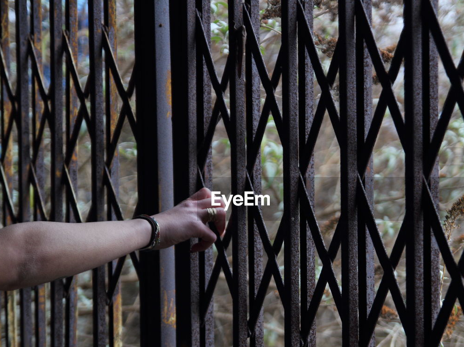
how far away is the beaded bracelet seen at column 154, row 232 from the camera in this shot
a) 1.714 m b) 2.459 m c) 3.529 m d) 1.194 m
d
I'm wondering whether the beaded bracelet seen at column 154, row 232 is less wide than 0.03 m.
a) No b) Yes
a
